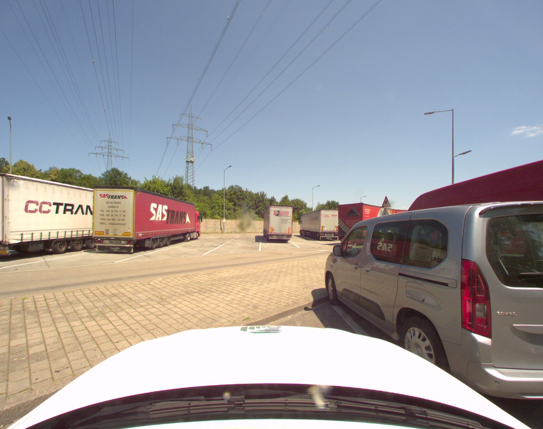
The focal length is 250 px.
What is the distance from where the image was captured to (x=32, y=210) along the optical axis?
12.1m

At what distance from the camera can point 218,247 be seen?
20232 mm

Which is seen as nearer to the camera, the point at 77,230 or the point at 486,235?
the point at 486,235

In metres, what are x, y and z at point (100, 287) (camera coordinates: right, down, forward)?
(-4.12, 1.71, 5.71)

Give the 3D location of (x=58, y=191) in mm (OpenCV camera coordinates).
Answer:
(-12110, -1273, 13671)

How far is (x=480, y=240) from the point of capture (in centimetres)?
219

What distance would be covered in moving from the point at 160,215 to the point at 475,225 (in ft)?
62.8

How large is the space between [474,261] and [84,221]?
1946 centimetres

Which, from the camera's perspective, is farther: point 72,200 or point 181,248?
point 181,248

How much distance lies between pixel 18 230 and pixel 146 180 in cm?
3481

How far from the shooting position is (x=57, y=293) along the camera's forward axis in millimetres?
5071

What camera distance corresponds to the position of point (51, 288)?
6.12 metres

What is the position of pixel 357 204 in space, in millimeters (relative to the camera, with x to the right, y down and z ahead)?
(8111, -908, 24648)

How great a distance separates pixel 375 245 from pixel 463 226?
1.27m

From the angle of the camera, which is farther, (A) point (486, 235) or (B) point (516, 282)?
(A) point (486, 235)

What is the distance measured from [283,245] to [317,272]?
16.0 metres

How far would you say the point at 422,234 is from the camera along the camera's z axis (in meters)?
2.99

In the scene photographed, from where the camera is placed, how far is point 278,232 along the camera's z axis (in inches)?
1053

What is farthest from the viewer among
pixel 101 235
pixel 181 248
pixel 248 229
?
pixel 248 229

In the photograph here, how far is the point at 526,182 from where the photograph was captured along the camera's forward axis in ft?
13.4

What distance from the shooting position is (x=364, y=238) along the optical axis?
382cm

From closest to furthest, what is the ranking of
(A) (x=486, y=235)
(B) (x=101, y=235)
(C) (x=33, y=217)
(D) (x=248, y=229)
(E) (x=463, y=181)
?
(A) (x=486, y=235)
(E) (x=463, y=181)
(C) (x=33, y=217)
(B) (x=101, y=235)
(D) (x=248, y=229)

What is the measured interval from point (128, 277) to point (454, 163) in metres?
27.3
